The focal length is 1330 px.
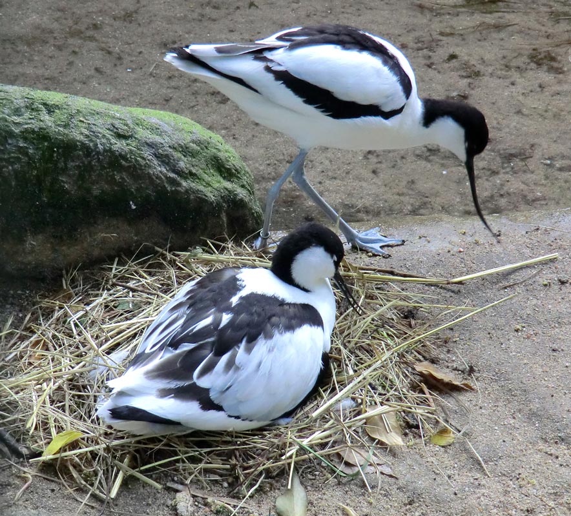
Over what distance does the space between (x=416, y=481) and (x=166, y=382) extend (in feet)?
3.25

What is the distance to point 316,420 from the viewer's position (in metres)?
5.29

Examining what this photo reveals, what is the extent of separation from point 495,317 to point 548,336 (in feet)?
1.15

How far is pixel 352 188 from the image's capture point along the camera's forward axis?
935 cm

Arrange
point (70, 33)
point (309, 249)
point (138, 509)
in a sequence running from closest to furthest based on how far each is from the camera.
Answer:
point (138, 509) < point (309, 249) < point (70, 33)

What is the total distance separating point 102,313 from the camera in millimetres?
6066

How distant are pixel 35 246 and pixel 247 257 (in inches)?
46.6

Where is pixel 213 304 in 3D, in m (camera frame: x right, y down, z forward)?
(-0.28, 0.18, 5.22)

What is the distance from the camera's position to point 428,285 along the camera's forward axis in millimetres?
6910

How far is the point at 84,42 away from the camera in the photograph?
39.7 ft

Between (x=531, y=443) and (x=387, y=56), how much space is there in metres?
2.38

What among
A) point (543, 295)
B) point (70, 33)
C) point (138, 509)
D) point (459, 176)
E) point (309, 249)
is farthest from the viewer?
point (70, 33)

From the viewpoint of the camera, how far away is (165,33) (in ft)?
40.8

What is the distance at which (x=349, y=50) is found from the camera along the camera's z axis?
6.61 meters

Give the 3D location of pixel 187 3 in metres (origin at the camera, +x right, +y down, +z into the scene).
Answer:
(-0.99, -2.59, 13.48)

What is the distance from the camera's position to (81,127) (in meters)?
6.23

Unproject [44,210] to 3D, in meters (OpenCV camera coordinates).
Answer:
(-1.12, -0.22, 6.18)

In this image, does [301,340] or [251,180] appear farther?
[251,180]

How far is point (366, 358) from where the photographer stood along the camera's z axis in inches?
233

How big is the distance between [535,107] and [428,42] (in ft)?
6.04

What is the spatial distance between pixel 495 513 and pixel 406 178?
510 centimetres

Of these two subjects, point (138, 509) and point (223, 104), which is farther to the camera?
point (223, 104)

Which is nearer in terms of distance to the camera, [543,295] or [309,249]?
[309,249]
